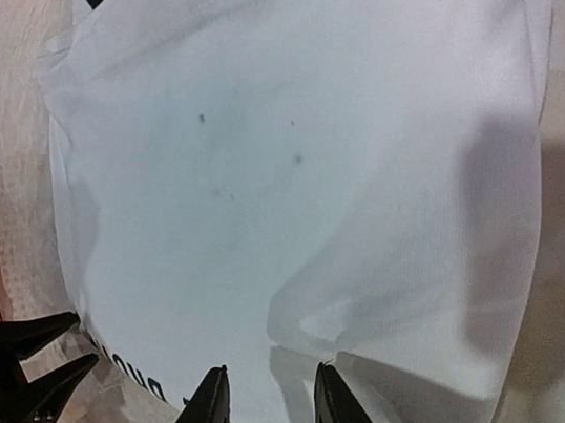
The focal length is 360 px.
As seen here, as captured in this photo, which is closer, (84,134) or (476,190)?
(476,190)

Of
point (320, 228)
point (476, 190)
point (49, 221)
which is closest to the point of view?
point (476, 190)

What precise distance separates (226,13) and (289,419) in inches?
5.88

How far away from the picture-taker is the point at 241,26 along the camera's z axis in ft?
0.369

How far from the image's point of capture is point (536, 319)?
0.091m

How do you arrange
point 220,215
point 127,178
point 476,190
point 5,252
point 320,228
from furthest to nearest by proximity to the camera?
point 5,252 → point 127,178 → point 220,215 → point 320,228 → point 476,190

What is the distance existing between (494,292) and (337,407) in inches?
1.98

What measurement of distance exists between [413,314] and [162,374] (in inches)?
4.93

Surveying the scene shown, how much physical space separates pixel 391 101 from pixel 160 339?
0.141m

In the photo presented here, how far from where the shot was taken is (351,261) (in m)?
0.101

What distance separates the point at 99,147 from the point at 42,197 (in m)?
0.139

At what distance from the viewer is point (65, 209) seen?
196mm

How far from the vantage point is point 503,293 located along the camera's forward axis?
0.082 m

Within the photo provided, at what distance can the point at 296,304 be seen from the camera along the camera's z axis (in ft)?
0.371

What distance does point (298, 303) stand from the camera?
11.2cm

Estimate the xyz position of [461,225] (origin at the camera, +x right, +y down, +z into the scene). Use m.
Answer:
(0.046, 0.004, 0.084)

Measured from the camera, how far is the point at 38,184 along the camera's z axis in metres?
0.258

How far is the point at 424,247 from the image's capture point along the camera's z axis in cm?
8.9

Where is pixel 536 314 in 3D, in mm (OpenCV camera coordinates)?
(80, 33, 91)

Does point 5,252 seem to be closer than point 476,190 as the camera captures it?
No

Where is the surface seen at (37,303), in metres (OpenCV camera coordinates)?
(-0.246, 0.096, 0.295)

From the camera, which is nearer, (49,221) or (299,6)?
(299,6)

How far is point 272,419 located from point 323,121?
0.108m
